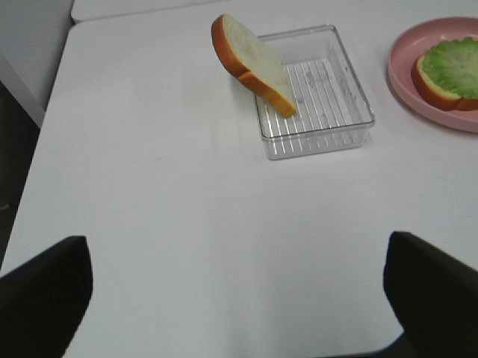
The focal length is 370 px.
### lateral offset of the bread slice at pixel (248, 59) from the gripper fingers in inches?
right by 0.7

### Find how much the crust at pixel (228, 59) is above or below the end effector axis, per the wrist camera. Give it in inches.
up by 1.3

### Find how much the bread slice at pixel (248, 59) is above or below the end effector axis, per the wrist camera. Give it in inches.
up by 1.2

